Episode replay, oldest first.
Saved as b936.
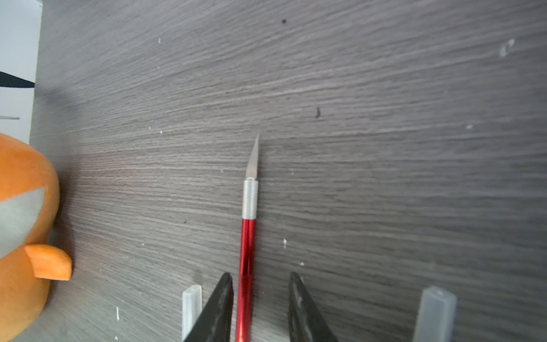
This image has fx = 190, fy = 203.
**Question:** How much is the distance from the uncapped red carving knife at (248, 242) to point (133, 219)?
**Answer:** 113mm

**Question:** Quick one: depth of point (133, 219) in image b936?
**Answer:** 156mm

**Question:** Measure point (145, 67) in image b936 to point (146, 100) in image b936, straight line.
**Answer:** 28mm

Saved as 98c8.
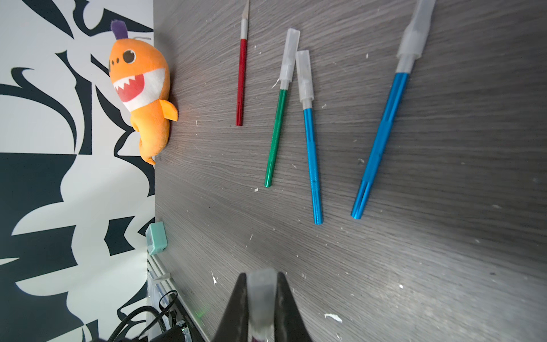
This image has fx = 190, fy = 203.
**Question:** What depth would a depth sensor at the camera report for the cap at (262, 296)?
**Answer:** 80mm

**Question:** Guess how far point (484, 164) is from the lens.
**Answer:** 101mm

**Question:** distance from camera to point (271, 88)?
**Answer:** 208mm

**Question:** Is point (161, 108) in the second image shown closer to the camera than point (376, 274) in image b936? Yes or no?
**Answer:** No

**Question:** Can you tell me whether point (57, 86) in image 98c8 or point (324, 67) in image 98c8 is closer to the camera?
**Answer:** Point (324, 67) in image 98c8

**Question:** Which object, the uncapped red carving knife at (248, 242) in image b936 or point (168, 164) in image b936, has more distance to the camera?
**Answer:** Point (168, 164) in image b936

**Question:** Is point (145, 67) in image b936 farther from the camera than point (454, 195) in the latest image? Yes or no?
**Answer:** Yes

